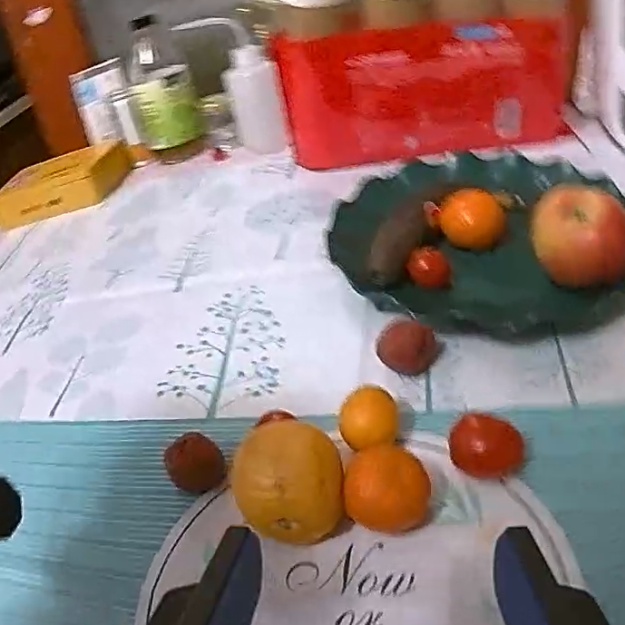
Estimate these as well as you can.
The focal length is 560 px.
Would denying that the fruit @ (x=286, y=480) is to the right of the tomato @ (x=488, y=447) be a mistake?
a: yes b: no
b
Would moving the tomato @ (x=488, y=447) leftward in the camera view bring it horizontally closer to the fruit @ (x=286, y=480)?
a: yes b: no
a
